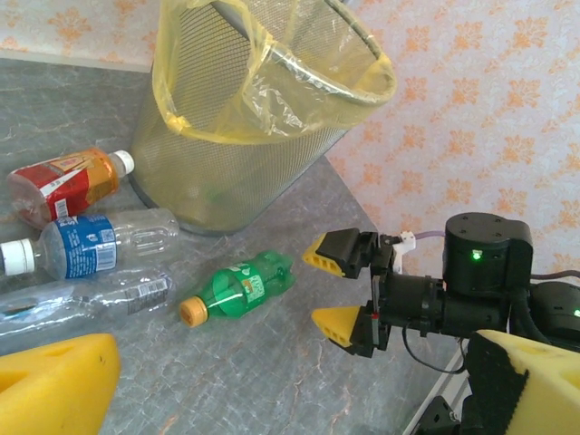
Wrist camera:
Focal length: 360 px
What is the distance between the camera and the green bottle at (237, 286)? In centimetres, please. 40.6 centimeters
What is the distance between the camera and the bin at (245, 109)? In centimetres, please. 28.7 centimeters
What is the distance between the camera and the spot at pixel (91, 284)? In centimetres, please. 33.0 centimeters
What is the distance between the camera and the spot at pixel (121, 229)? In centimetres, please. 36.3 centimeters
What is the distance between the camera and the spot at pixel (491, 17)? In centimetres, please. 60.6 centimeters
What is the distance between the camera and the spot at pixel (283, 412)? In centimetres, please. 41.5 centimeters
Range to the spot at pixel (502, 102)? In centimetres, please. 62.1 centimeters
